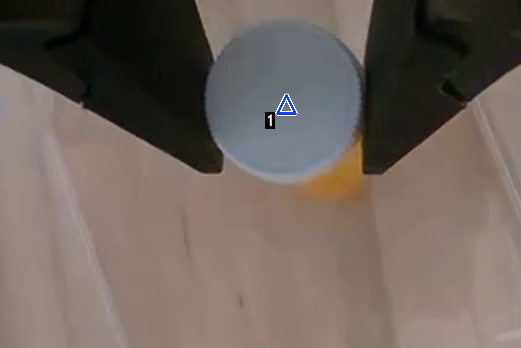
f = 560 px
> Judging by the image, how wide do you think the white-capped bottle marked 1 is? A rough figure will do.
26 mm
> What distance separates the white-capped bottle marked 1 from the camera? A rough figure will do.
90 mm
